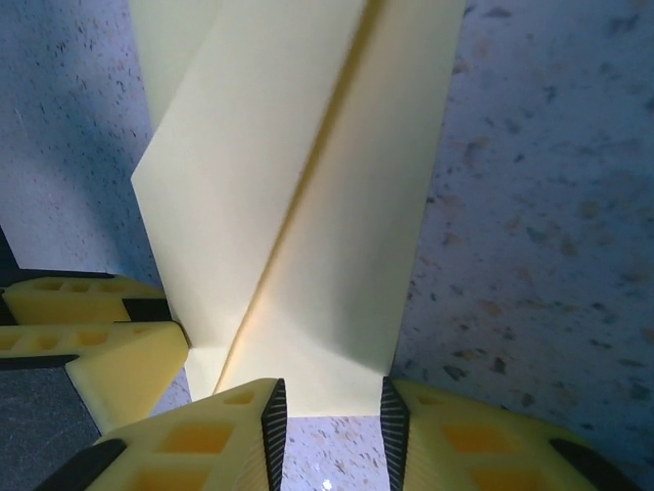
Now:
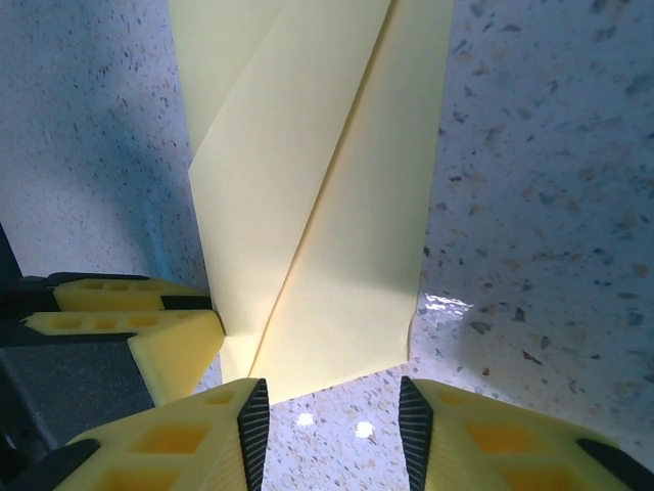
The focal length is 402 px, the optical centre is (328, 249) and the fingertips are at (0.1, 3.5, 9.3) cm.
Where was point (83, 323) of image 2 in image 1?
[18, 343]
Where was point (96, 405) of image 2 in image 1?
[31, 436]
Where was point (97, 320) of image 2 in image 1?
[40, 337]
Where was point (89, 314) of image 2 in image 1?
[32, 329]
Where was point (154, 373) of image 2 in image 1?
[100, 400]
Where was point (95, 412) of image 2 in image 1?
[30, 444]
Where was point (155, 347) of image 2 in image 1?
[102, 369]
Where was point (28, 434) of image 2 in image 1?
out of view
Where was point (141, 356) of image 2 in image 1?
[83, 382]
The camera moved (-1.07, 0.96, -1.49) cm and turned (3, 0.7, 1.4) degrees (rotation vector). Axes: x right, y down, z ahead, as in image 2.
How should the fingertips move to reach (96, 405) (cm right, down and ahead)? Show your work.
Match in image 1: (31, 436)
Lens distortion: small
With the camera's turn undone = (31, 436) rotated by (-3, -0.7, -1.4) degrees = (20, 472)
Shift in x = 20 - 96 = -76 px
Pixels from centre = 20 - 328 = -308 px
Depth = (focal length * move right - pixels from centre * move ahead) / shift = (402 * (-1.07) - (-308) * (-1.49)) / (-76) = (-430.14 - 458.92) / (-76) = -889.06 / (-76) = 11.7 cm
Right of the camera: about -6.9 cm
Down from the camera: about 4.6 cm
Offset = (right, down, depth) - fingertips = (-6.9, 4.6, 11.7) - (0.1, 3.5, 9.3) = (-7.0, 1.1, 2.4) cm
Is that point where the fingertips would close? no
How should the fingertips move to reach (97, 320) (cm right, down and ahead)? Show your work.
Match in image 1: (40, 337)
Lens distortion: small
With the camera's turn undone = (40, 337) rotated by (-3, -0.7, -1.4) degrees = (31, 368)
Shift in x = 31 - 97 = -66 px
Pixels from centre = 31 - 328 = -297 px
Depth = (focal length * move right - pixels from centre * move ahead) / shift = (402 * (-1.07) - (-297) * (-1.49)) / (-66) = (-430.14 - 442.53) / (-66) = -872.67 / (-66) = 13.2 cm
Right of the camera = (x - centre x) * depth / focal length = (97 - 328) * 13.2 / 402 = -7.6 cm
Down from the camera = (y - centre y) * depth / focal length = (320 - 249) * 13.2 / 402 = 2.3 cm
Offset = (right, down, depth) - fingertips = (-7.6, 2.3, 13.2) - (0.1, 3.5, 9.3) = (-7.7, -1.2, 3.9) cm
Is that point where the fingertips would close? no
